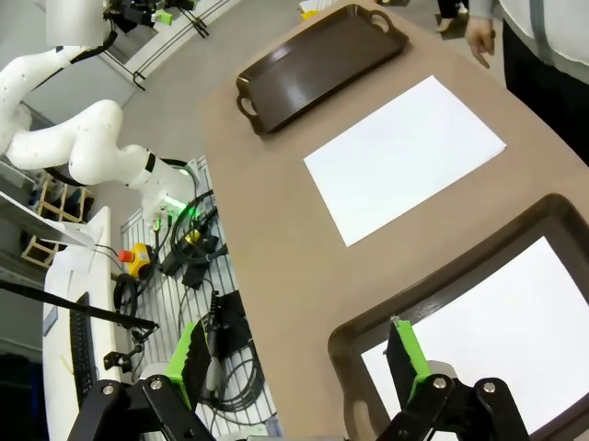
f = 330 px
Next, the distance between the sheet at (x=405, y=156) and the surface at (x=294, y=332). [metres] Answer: 0.332 metres.
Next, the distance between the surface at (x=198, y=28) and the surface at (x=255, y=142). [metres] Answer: 3.710 metres.
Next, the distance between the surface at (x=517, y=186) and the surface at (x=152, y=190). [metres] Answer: 0.866 metres.
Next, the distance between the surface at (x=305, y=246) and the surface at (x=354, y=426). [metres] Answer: 0.293 metres.
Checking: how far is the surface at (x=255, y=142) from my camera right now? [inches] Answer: 28.2 inches.
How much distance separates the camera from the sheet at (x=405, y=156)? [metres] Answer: 0.517 metres.
